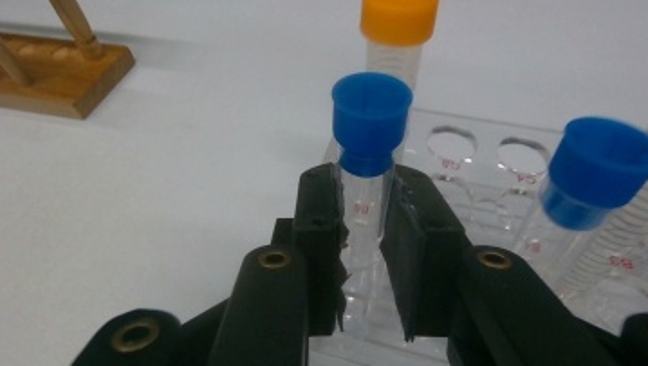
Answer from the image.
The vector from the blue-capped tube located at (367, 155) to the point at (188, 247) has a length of 154mm.
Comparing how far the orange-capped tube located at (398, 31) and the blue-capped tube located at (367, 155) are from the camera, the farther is the orange-capped tube.
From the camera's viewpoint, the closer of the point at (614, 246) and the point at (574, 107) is the point at (614, 246).
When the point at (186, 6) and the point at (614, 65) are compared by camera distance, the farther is the point at (186, 6).
